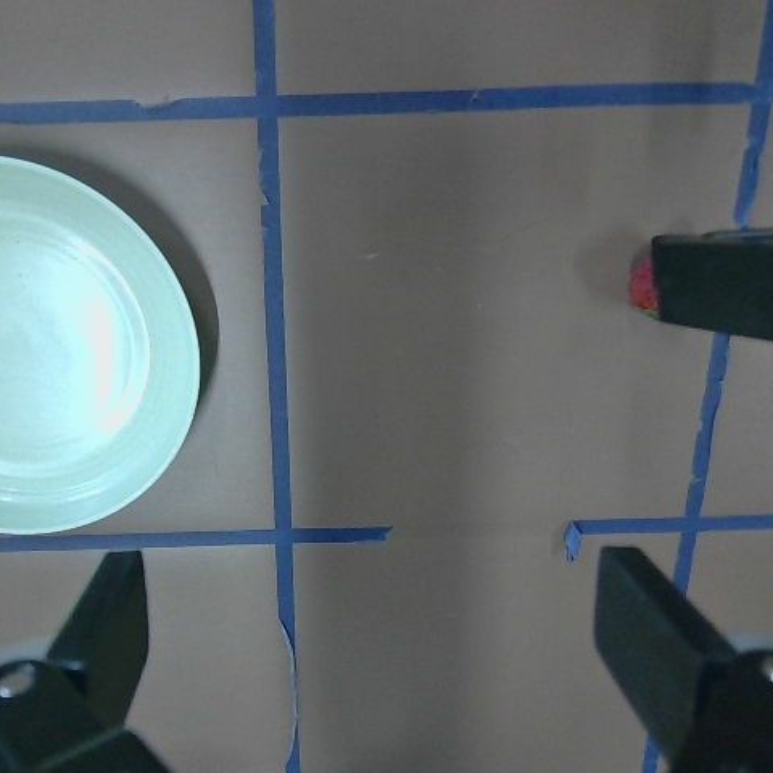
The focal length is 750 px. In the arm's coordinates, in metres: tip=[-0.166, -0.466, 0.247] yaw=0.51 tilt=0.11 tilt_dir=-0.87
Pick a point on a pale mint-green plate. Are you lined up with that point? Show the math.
Pale mint-green plate: pixel (0, 345)
Where the gripper would land: (336, 309)
Error right in the image ≈ -0.176 m
Error up in the image ≈ -0.013 m
Image right, in the arm's axes = (cos(yaw), sin(yaw)) = (cos(0.51), sin(0.51)) = (0.873, 0.488)
Image up, in the arm's axes = (-sin(yaw), cos(yaw)) = (-0.488, 0.873)
Move = error right × image right + error up × image up = -0.176 × (0.873, 0.488) + (-0.013) × (-0.488, 0.873) = (-0.147, -0.097) m
New position = tip + move = (-0.166, -0.466) + (-0.147, -0.097) = (-0.313, -0.563) m
Distance to move = √((-0.147)² + (-0.097)²) = 0.176 m
Lined up (within 0.02 m)? 0.176 ≥ 0.02, so no
